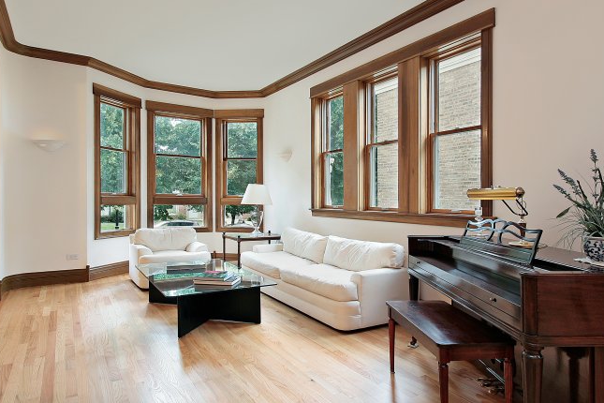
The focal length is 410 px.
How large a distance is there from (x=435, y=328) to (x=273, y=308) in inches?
93.7

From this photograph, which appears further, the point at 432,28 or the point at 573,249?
the point at 432,28

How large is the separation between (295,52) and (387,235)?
2.59 metres

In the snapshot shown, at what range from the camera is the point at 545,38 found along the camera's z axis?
2.92 metres

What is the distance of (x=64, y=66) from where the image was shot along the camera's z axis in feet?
17.4

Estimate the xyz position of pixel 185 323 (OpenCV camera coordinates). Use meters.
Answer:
(-1.01, 1.06, 3.52)

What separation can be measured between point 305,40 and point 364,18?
0.86m

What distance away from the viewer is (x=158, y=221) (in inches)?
261

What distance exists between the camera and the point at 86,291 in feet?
16.4

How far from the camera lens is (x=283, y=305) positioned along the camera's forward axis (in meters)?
4.45

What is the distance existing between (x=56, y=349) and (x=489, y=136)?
12.7 feet

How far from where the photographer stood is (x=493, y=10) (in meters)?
3.27

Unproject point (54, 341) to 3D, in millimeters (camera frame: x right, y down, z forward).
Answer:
(-2033, 1151, 3328)

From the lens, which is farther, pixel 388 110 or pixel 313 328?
pixel 388 110

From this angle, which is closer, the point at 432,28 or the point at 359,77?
the point at 432,28

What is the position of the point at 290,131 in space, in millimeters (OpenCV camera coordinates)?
(-172, -1068, 6214)

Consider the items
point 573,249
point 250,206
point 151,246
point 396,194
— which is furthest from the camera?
point 250,206

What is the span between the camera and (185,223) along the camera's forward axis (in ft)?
22.5

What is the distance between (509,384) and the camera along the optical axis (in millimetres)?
2052

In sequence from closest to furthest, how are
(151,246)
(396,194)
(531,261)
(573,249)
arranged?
(531,261)
(573,249)
(396,194)
(151,246)

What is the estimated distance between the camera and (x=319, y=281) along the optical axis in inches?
147

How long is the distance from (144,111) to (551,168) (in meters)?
5.66

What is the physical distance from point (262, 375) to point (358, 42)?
3679 mm
